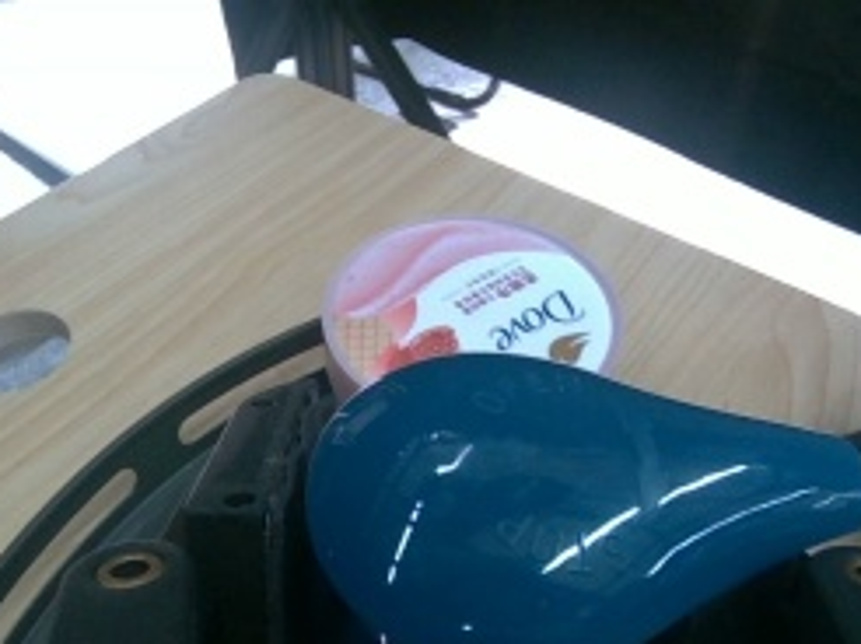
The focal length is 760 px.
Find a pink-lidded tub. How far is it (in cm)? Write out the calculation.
Location: (456, 285)
Edges: (322, 315), (607, 284)
Size in pixels = sqrt((607 - 322)^2 + (315 - 284)^2) = 287 px
True size: about 9.4 cm
Depth = focal length * true size / size in pixels = 760 * 9.4 / 287 = 24.9 cm
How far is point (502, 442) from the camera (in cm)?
7.8
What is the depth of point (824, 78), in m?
0.98
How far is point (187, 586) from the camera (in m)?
0.07
